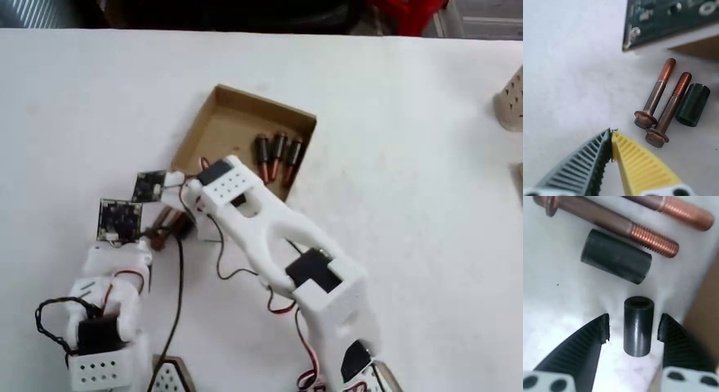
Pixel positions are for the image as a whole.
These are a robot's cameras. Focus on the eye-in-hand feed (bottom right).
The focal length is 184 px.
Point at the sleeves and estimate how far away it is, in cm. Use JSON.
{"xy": [616, 256], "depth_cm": 11.3}
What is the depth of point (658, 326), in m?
0.154
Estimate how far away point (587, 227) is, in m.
0.120
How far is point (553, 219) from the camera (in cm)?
11.6
